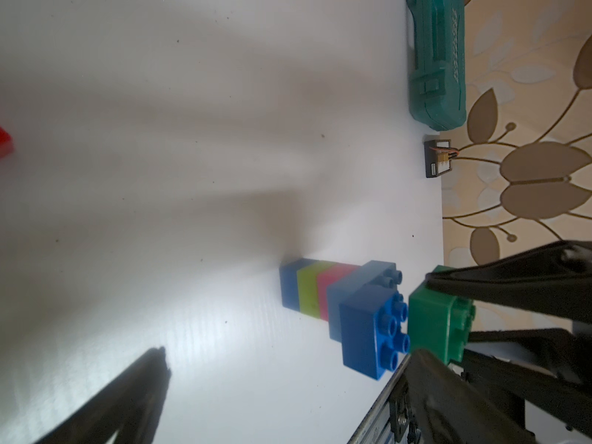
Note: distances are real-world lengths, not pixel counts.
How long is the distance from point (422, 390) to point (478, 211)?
2.130ft

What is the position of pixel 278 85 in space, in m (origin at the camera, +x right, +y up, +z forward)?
(-0.014, 0.101, 0.196)

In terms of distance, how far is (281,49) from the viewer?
0.652 feet

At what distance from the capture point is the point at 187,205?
142 mm

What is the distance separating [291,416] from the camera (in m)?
0.21

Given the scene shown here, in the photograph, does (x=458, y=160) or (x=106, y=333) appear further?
(x=458, y=160)

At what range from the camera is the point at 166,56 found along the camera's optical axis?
133 millimetres

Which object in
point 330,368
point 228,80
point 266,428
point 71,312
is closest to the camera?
point 71,312

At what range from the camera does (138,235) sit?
0.406 ft

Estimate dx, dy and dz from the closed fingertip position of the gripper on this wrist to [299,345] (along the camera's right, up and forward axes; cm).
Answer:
(0.5, -5.1, 12.2)

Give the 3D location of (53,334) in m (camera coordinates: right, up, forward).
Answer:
(-0.102, -0.044, 0.101)

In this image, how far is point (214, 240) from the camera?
156 mm

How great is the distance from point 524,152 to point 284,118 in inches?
23.67

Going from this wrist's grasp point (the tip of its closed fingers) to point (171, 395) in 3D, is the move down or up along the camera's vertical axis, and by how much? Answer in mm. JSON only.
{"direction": "down", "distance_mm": 41}

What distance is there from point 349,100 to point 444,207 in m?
0.49

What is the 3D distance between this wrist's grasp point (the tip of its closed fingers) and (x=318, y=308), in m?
0.08

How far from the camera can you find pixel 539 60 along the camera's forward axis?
0.51 metres

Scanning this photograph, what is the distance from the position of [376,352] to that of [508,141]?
25.36 inches

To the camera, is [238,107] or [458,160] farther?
[458,160]

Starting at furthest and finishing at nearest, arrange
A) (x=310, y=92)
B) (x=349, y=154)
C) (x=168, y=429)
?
(x=349, y=154)
(x=310, y=92)
(x=168, y=429)

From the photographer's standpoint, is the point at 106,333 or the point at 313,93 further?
the point at 313,93

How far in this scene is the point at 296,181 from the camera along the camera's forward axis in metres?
0.21

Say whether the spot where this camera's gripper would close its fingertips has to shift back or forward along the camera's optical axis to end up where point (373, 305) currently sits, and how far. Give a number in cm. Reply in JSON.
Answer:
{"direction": "forward", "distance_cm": 3.1}

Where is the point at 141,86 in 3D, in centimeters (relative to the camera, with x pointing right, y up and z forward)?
(-7.9, 6.5, 12.4)

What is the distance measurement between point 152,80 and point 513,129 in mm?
694

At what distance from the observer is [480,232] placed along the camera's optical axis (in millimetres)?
606

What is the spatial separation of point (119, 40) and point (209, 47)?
5.1cm
